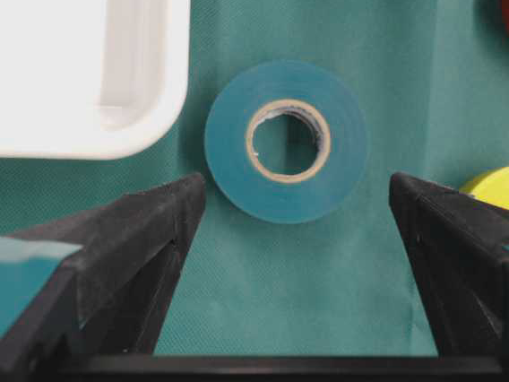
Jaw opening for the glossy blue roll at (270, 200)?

7.1 centimetres

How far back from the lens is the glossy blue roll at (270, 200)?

24.6 centimetres

